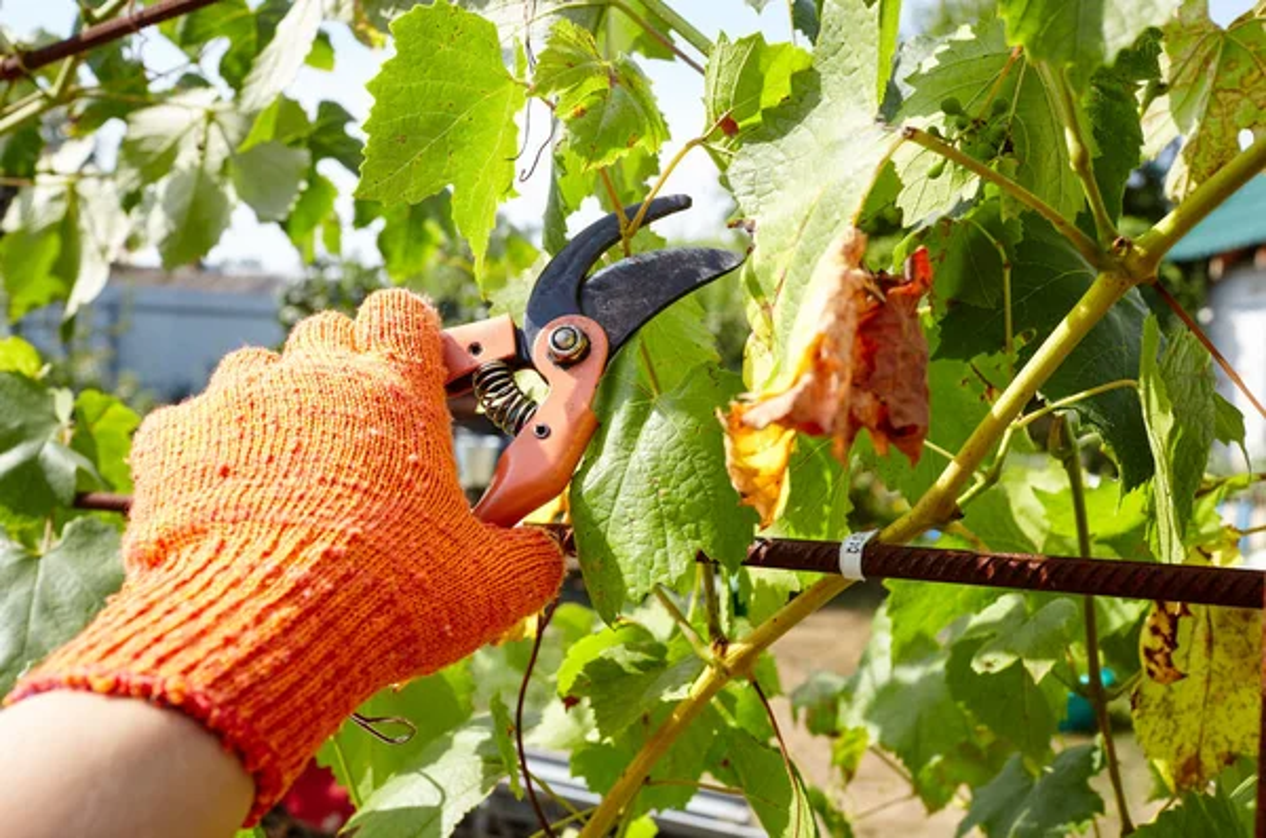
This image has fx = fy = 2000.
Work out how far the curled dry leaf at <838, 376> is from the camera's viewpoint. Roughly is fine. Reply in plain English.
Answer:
I'd say 53 centimetres.
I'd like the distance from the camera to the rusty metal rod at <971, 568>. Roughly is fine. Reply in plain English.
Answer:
Depth: 61 centimetres.
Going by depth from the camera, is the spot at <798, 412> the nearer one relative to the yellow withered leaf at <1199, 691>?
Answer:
yes
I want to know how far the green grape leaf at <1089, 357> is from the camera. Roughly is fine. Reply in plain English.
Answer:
Around 70 centimetres.
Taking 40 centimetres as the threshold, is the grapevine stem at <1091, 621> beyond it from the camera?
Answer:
yes
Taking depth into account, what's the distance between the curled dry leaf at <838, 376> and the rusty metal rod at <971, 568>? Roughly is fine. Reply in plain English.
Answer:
11 centimetres or so.
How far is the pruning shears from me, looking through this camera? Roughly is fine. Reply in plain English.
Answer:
It's roughly 68 centimetres from the lens.
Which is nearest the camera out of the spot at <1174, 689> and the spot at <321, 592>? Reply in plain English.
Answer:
The spot at <321, 592>, by the look of it.
